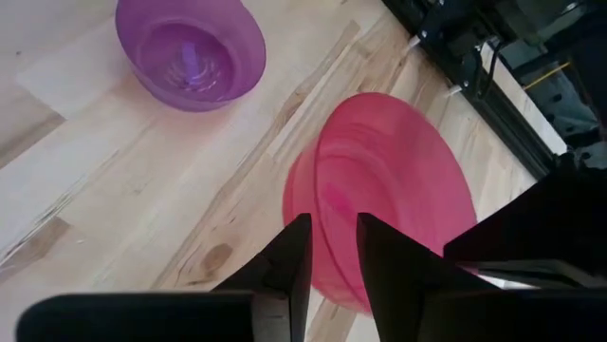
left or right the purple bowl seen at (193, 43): left
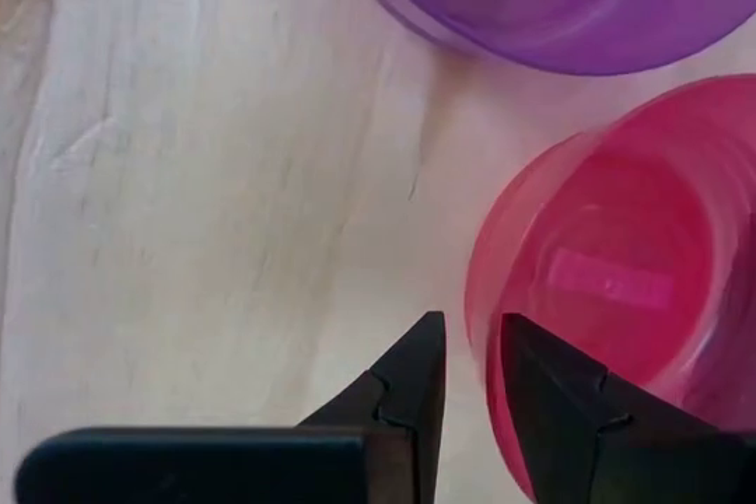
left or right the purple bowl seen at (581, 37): right
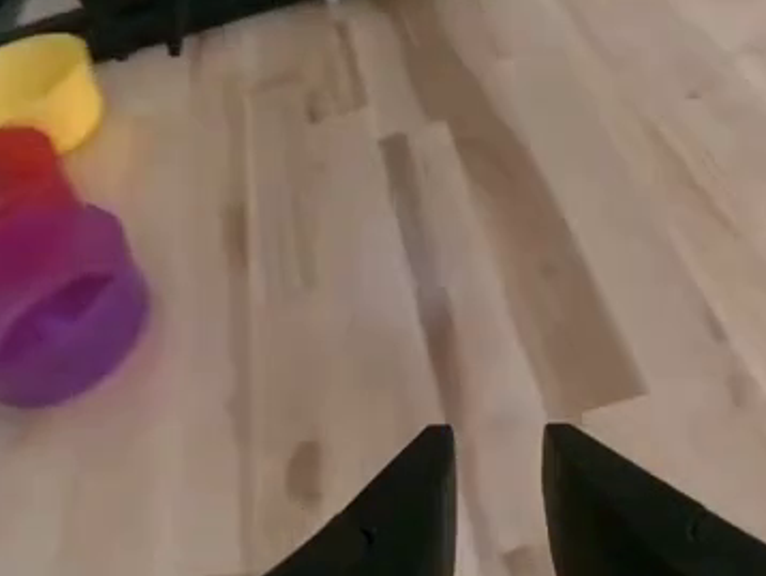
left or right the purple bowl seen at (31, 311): left
